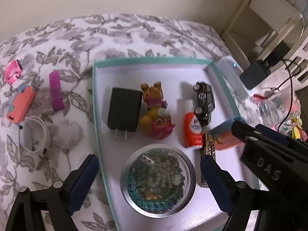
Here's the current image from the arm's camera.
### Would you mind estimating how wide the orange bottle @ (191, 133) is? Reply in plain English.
Somewhere near 2.5 cm.

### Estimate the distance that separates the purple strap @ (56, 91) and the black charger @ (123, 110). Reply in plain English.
It's about 12.3 cm.

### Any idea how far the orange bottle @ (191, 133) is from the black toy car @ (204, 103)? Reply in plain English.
It comes to 4.9 cm.

